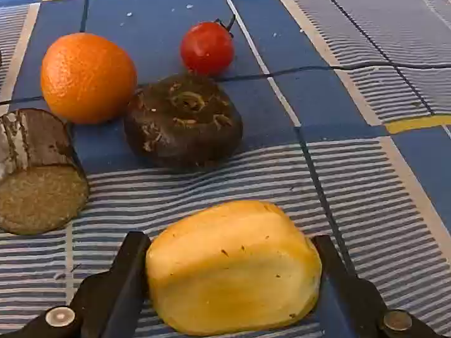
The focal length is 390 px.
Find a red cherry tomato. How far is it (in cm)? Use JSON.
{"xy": [205, 48], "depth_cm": 17.7}
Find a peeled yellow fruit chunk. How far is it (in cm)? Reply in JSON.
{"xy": [234, 268], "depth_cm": 9.5}
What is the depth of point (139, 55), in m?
0.199
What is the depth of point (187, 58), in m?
0.180
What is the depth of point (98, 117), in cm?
14.8
